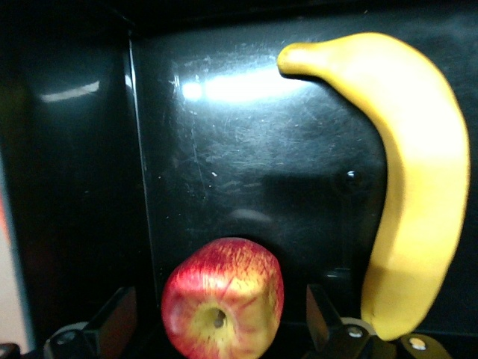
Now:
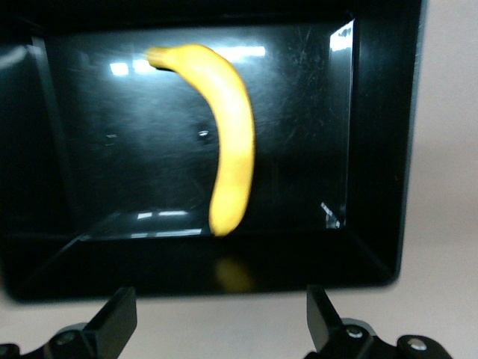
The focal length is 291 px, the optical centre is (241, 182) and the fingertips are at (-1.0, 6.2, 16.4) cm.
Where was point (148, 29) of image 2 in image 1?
[283, 20]
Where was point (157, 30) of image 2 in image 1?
[298, 20]
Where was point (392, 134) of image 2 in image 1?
out of view
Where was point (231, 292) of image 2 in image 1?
out of view
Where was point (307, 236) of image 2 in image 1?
out of view
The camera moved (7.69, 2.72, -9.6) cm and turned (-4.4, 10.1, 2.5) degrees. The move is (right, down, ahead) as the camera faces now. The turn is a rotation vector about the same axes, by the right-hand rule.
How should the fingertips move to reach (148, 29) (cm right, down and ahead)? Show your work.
Match in image 1: (283, 20)
Lens distortion: small
With the camera's turn undone = (283, 20) rotated by (4.4, -10.1, -2.5) degrees = (224, -10)
Parallax in x = 224 - 148 = 76 px
Pixels from centre = 224 - 241 = -17 px
Depth = (focal length · move right - pixels from centre · move ahead) / parallax = (291 · 7.69 - (-17) · (-9.6)) / 76 = (2237.79 - 163.2) / 76 = 2074.59 / 76 = 27.3 cm
Right of the camera ≈ -8.9 cm
Down from the camera ≈ -14.5 cm
Offset = (right, down, depth) - fingertips = (-8.9, -14.5, 27.3) - (-1.0, 6.2, 16.4) = (-7.9, -20.7, 10.9) cm
Between the fingers? no
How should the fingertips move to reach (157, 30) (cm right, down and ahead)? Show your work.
Match in image 1: (298, 20)
Lens distortion: small
With the camera's turn undone = (298, 20) rotated by (4.4, -10.1, -2.5) degrees = (240, -9)
Parallax in x = 240 - 157 = 83 px
Pixels from centre = 240 - 241 = -1 px
Depth = (focal length · move right - pixels from centre · move ahead) / parallax = (291 · 7.69 - (-1) · (-9.6)) / 83 = (2237.79 - 9.6) / 83 = 2228.19 / 83 = 26.8 cm
Right of the camera ≈ -7.8 cm
Down from the camera ≈ -14.2 cm
Offset = (right, down, depth) - fingertips = (-7.8, -14.2, 26.8) - (-1.0, 6.2, 16.4) = (-6.8, -20.4, 10.4) cm
Between the fingers? no
